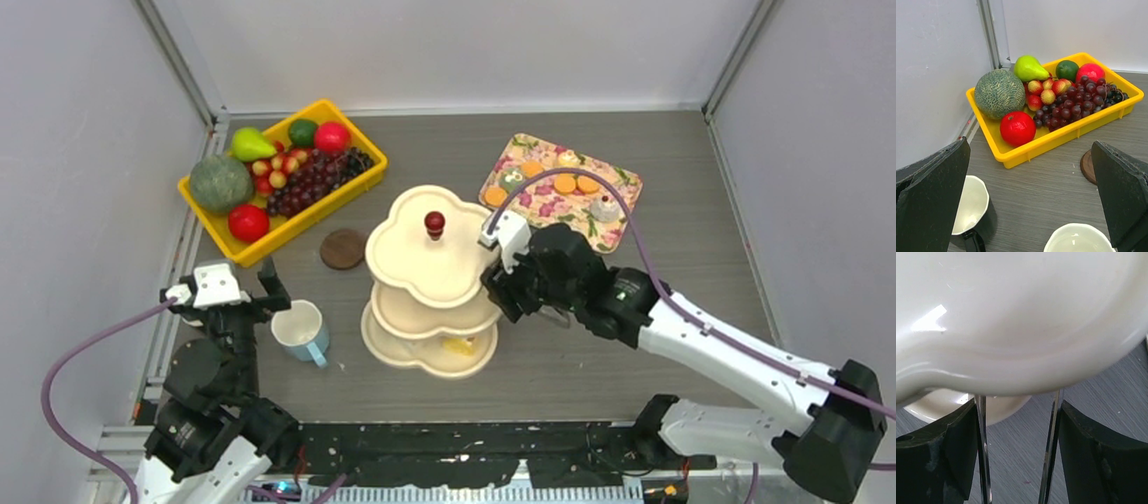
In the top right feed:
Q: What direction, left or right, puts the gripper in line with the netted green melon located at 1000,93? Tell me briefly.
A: It's left for the netted green melon located at 1000,93.
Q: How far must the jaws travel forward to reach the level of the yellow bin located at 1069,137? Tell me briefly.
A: Close to 194 mm.
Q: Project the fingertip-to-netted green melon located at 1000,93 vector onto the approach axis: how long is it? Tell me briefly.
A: I'd say 261 mm.
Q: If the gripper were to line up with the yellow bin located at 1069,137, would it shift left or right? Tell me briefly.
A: Right, no doubt.
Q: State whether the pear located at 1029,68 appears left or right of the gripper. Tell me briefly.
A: Left.
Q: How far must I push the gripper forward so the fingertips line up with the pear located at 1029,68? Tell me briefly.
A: Still 345 mm.
